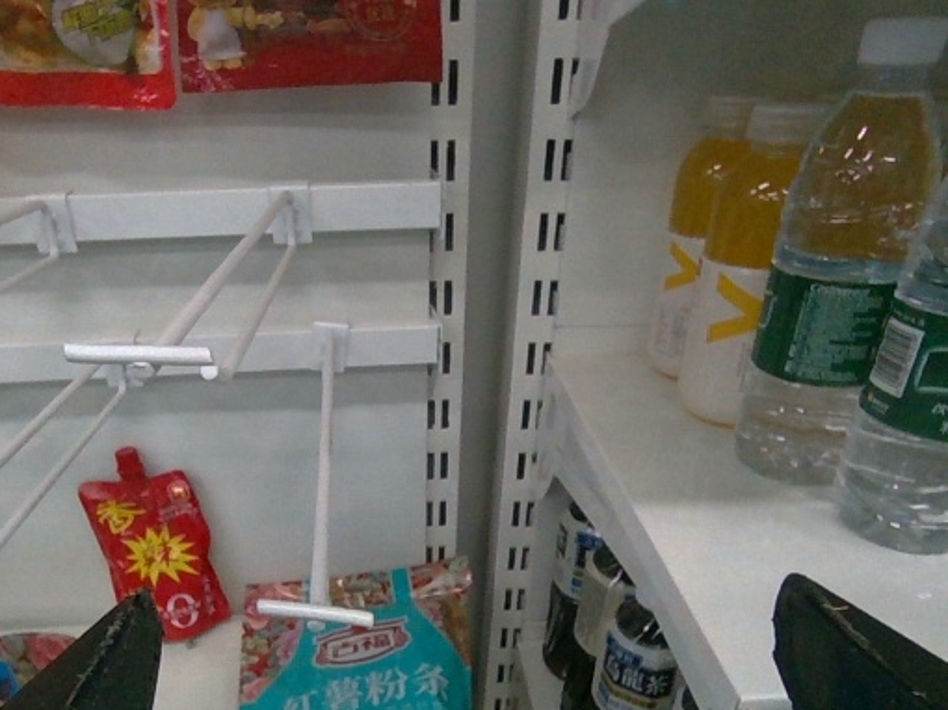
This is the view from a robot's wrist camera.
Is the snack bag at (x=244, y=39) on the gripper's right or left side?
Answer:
left
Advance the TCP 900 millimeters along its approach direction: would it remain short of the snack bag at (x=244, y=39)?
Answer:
no
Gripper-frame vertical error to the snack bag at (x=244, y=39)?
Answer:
up 60 millimeters
